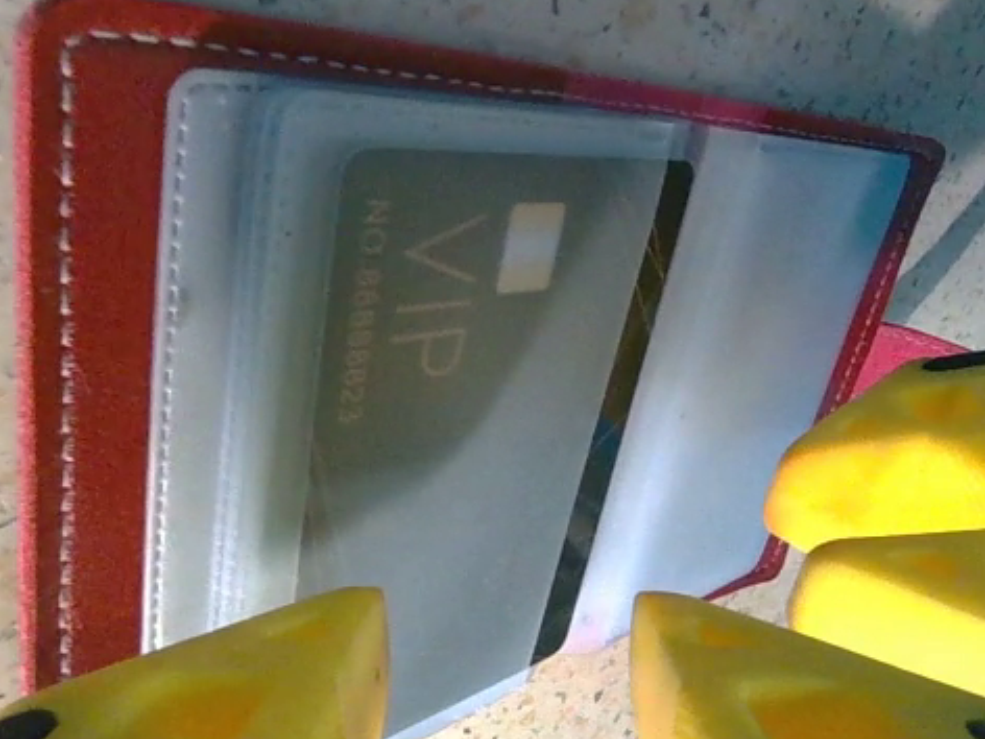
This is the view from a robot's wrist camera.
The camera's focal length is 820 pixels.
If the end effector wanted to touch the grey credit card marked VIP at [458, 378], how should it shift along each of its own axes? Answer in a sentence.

In the end effector's own frame, reaching the grey credit card marked VIP at [458, 378] takes a move of 0.6 centimetres to the left, 2.4 centimetres up and 1.6 centimetres forward.

